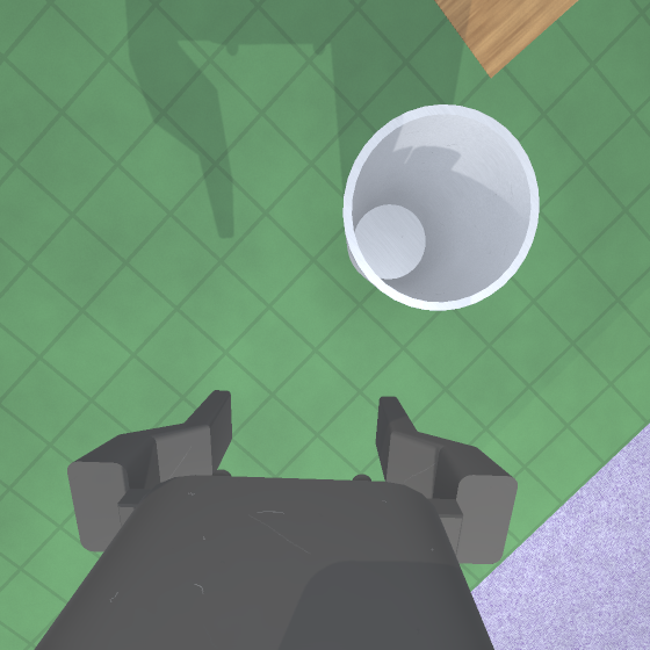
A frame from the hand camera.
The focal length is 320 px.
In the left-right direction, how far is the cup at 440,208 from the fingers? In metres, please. I'd say 0.066 metres to the right.
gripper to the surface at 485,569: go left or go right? Pretty sure it's right.
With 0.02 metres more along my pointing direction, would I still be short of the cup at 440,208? yes
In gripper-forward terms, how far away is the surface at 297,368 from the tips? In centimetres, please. Roughly 6.1 centimetres.
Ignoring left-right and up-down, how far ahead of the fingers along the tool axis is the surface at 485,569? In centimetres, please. Roughly 4.7 centimetres.
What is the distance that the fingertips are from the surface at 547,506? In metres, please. 0.190 metres from the fingertips.
